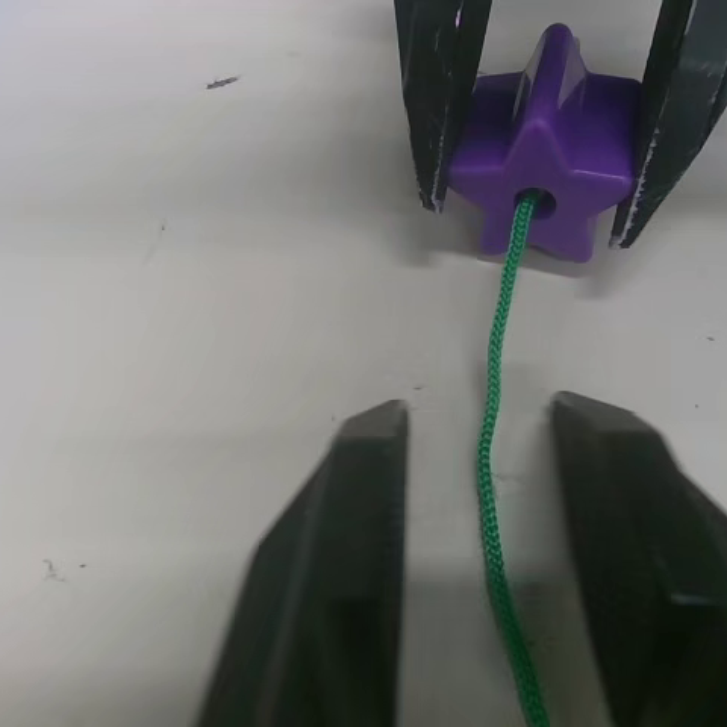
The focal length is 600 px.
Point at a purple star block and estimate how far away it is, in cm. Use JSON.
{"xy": [547, 127], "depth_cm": 9.2}
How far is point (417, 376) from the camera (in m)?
0.11
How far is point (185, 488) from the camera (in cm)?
9.6
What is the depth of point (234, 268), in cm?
11.7
